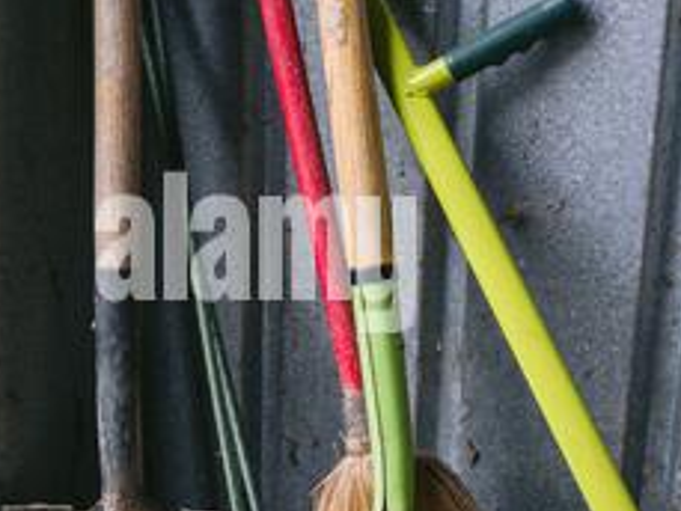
Compute the depth of the green plastic grip near (512, 37) in camera coordinates. Tell me briefly.
It's roughly 1.43 meters from the lens.
